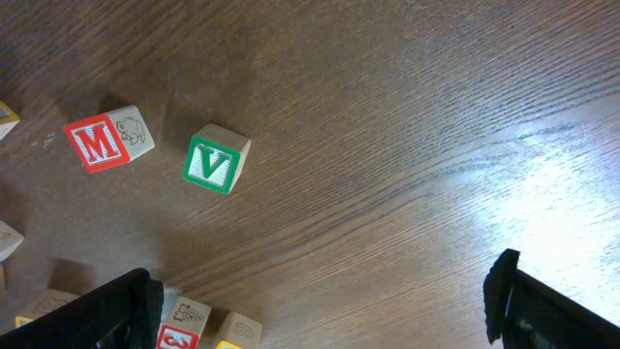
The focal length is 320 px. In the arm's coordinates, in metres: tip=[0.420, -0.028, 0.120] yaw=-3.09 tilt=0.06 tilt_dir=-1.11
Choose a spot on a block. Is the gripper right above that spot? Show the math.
Block: at (218, 146)
Where the gripper would land: (313, 157)
Offset right in the picture ≈ -0.054 m
Offset up in the picture ≈ 0.015 m
Picture right, in the arm's axes = (cos(yaw), sin(yaw)) = (cos(-3.09), sin(-3.09)) = (-0.999, -0.052)
Picture up, in the arm's axes = (-sin(yaw), cos(yaw)) = (0.052, -0.999)
Move = offset right · picture right + offset up · picture up = -0.054 · (-0.999, -0.052) + 0.015 · (0.052, -0.999) = (0.055, -0.012) m
Target = tip + move = (0.420, -0.028) + (0.055, -0.012) = (0.475, -0.040) m
Length of the move = √(0.055² + (-0.012)²) = 0.056 m
Lined up (within 0.02 m)? 0.056 ≥ 0.02, so no
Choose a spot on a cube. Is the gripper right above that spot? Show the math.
Cube: at (181, 329)
Where the gripper would land: (313, 157)
Offset right in the picture ≈ -0.101 m
Offset up in the picture ≈ -0.134 m
Picture right, in the arm's axes = (cos(yaw), sin(yaw)) = (cos(-3.09), sin(-3.09)) = (-0.999, -0.052)
Picture up, in the arm's axes = (-sin(yaw), cos(yaw)) = (0.052, -0.999)
Move = offset right · picture right + offset up · picture up = -0.101 · (-0.999, -0.052) + (-0.134) · (0.052, -0.999) = (0.094, 0.139) m
Target = tip + move = (0.420, -0.028) + (0.094, 0.139) = (0.514, 0.111) m
Length of the move = √(0.094² + 0.139²) = 0.168 m
Lined up (within 0.02 m)? 0.168 ≥ 0.02, so no
